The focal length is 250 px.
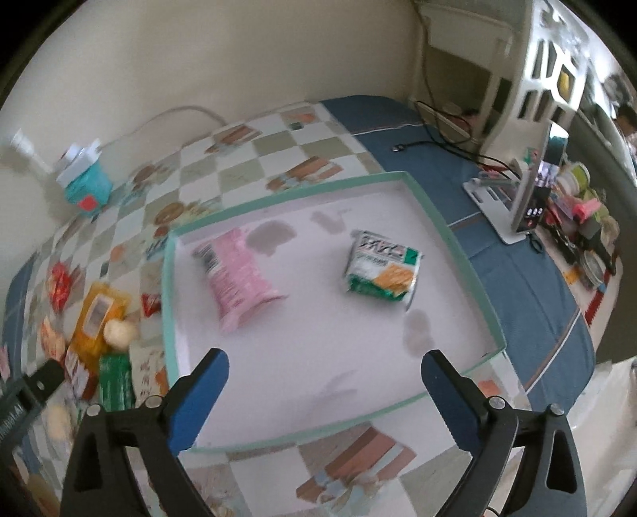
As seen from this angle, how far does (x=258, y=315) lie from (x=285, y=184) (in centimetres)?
17.6

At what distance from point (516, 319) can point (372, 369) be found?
0.594 ft

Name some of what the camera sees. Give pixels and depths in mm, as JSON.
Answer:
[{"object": "pink packet", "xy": [239, 275], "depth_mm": 201}, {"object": "white stand", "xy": [494, 210], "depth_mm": 279}, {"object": "green cracker packet", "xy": [382, 271], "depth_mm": 209}]

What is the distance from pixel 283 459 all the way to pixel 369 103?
60.8 centimetres

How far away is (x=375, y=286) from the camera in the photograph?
8.16 inches

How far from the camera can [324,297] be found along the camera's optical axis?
0.228 meters

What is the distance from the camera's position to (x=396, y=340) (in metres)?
0.208

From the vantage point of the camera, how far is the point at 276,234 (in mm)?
261

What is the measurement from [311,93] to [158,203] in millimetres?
376

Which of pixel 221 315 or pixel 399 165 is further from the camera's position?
pixel 399 165

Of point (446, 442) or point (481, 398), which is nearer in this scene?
point (481, 398)

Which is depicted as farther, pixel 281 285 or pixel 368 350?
pixel 281 285

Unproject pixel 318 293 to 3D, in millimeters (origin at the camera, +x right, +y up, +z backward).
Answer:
(-4, -12, -230)

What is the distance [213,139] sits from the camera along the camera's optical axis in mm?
363

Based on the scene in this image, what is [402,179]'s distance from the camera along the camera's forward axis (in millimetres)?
274

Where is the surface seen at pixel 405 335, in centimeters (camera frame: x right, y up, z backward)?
(7.4, -5.0, -21.0)

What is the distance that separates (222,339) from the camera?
0.211m

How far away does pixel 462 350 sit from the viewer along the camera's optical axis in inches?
7.86
